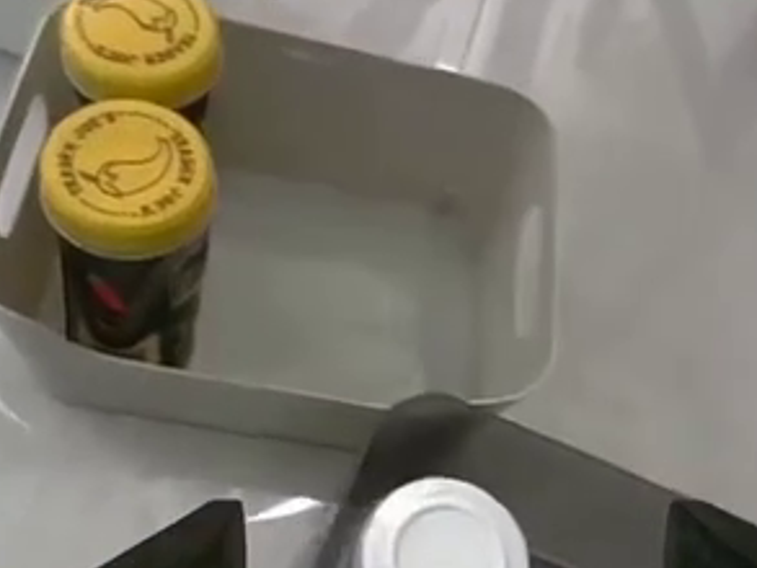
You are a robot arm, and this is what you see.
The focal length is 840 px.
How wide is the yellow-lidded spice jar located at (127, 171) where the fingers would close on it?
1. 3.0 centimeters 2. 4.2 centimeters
2
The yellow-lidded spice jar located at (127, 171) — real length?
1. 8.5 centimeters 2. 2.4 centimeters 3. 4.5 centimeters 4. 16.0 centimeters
1
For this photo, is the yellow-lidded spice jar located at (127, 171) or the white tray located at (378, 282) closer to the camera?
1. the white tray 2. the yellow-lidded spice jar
2
